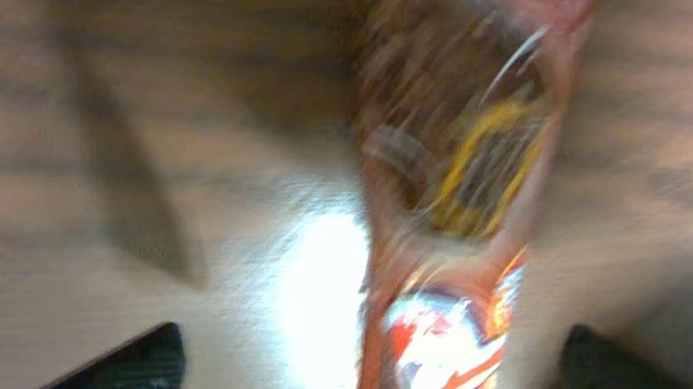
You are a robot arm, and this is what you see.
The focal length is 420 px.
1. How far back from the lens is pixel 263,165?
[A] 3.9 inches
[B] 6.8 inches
A
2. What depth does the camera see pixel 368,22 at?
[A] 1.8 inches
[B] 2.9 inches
B
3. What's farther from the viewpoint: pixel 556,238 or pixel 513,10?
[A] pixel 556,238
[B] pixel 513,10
A
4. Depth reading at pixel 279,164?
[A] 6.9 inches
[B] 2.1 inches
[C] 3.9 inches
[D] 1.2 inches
C
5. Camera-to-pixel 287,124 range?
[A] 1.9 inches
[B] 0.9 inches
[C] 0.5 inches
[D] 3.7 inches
D
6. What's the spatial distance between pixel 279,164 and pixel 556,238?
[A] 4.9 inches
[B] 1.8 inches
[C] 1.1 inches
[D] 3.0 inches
D
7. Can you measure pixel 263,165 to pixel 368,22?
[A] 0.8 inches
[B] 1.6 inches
B
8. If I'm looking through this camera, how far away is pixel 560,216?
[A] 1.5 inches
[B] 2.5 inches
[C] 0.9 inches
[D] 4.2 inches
D
